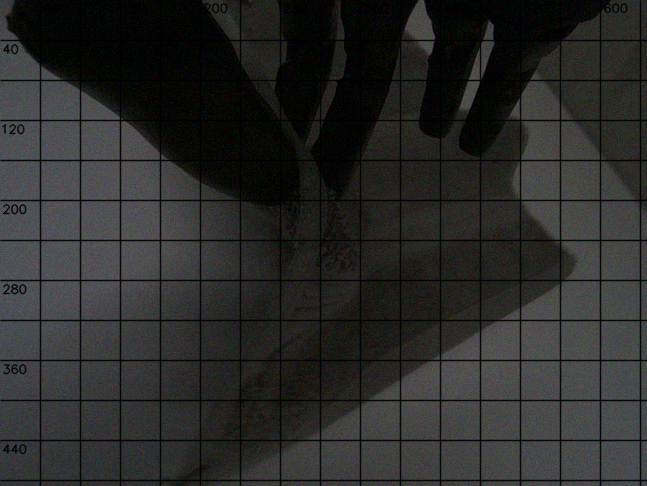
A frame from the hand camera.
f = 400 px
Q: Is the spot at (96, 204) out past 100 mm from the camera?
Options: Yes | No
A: Yes
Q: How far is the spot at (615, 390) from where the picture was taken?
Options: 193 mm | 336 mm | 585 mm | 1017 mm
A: 336 mm
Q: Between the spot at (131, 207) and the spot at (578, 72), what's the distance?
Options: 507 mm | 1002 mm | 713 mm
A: 713 mm
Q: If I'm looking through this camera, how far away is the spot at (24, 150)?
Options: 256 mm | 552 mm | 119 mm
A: 256 mm
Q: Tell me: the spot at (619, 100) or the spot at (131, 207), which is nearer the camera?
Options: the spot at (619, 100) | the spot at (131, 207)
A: the spot at (131, 207)
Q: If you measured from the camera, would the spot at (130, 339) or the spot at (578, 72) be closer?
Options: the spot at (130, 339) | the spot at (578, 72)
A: the spot at (130, 339)
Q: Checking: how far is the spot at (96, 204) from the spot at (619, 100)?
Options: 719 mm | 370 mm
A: 719 mm
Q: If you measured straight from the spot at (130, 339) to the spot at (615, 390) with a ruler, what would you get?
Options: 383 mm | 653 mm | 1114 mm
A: 383 mm
